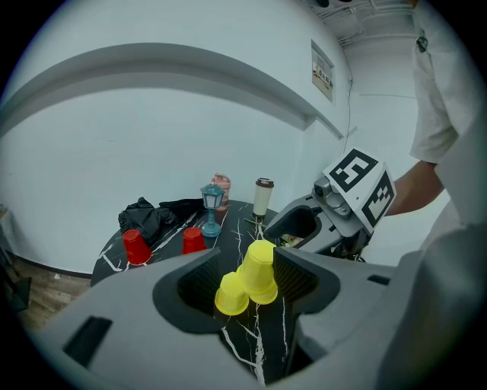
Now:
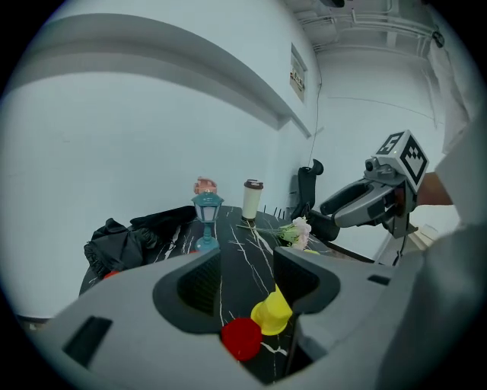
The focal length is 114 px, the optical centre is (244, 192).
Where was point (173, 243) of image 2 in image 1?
[186, 223]
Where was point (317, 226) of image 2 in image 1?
hidden
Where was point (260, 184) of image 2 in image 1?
[270, 183]
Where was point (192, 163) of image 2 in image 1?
[214, 161]
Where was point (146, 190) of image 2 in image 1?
[175, 181]
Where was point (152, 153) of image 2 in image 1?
[181, 152]
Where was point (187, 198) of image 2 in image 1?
hidden
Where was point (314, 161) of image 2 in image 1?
hidden
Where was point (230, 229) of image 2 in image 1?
[237, 221]
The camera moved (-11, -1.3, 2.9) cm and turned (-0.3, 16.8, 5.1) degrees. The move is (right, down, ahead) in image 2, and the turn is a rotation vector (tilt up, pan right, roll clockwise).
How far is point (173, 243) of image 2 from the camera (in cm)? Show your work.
Match in image 1: (186, 223)
Lens distortion: too large to triangulate
Depth ≈ 31.7 cm
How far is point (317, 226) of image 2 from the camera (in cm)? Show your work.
Match in image 1: hidden, so can't triangulate
Depth ≈ 107.1 cm
